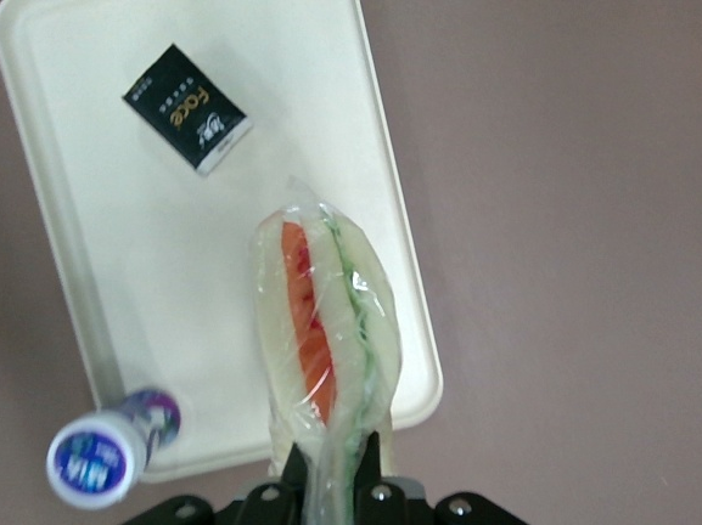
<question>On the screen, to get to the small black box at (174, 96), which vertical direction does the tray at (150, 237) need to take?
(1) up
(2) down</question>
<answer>1</answer>
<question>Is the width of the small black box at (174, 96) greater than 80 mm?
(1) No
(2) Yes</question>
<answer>1</answer>
